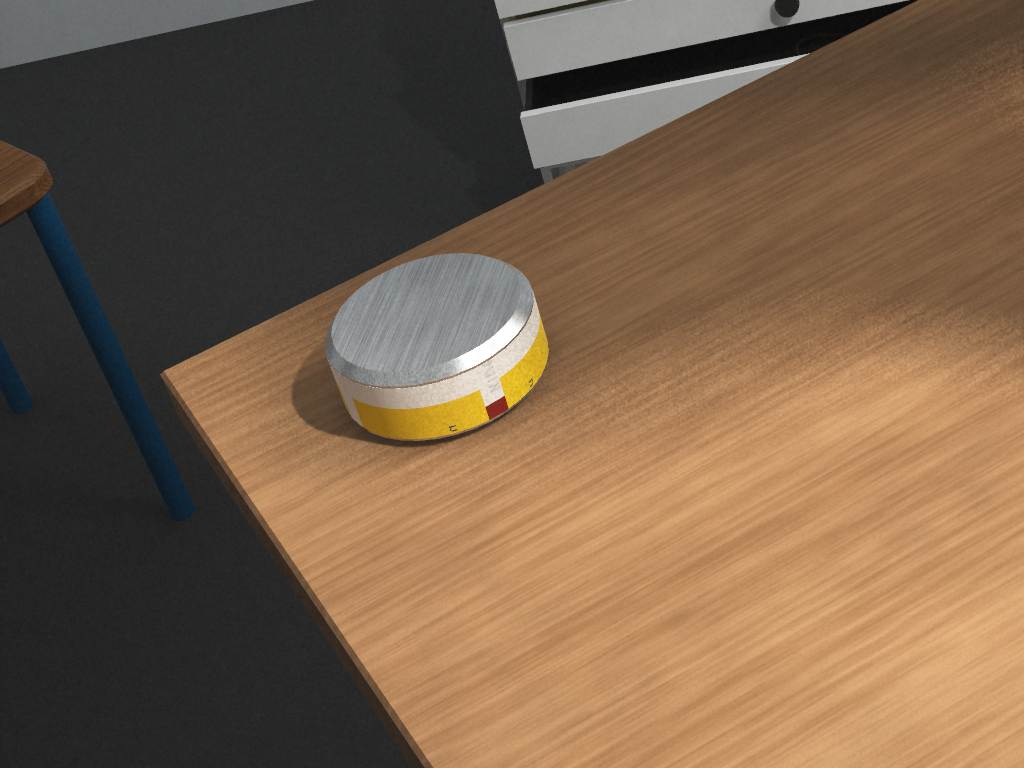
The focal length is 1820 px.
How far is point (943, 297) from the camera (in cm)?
69.7
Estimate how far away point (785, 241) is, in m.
0.753
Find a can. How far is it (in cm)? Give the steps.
Pixel: (437, 347)
Edges: (336, 381), (539, 313)
Span in the image = sqrt((539 - 336)^2 + (381 - 313)^2) = 214 px
Actual span: about 8.3 cm
Distance = focal length * actual span / span in the image = 1820 * 8.3 / 214 = 70.6 cm
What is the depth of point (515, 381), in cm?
69.8
